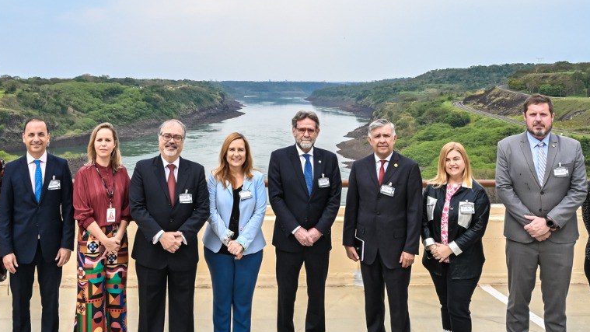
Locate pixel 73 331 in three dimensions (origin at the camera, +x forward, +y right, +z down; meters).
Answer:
(4.06, -1.48, 1.11)

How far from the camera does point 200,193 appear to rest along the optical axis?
3.76 meters

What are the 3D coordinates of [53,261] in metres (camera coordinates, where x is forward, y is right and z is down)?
(3.56, -1.42, 0.56)

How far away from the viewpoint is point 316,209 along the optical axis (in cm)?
408

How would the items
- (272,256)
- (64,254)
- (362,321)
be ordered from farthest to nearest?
(272,256), (362,321), (64,254)

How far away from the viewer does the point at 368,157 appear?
164 inches

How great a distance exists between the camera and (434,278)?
4.12 m

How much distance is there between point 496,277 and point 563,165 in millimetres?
2547

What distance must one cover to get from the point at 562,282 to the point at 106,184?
275 centimetres

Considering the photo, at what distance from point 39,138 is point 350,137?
67656 millimetres

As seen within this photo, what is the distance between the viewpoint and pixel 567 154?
4.06m

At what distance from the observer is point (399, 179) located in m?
4.07

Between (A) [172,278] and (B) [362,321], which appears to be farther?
(B) [362,321]

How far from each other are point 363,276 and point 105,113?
74.2 meters

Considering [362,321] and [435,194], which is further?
[362,321]

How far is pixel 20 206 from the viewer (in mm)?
3455

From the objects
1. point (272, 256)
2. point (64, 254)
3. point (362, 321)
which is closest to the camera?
point (64, 254)

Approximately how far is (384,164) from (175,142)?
4.36 ft

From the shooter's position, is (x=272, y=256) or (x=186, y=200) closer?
(x=186, y=200)

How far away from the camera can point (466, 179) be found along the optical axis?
4083 mm

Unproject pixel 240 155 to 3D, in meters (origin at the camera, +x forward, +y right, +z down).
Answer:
(3.89, -0.34, -0.06)

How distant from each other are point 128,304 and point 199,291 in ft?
2.12

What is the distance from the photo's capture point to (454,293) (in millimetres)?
4030
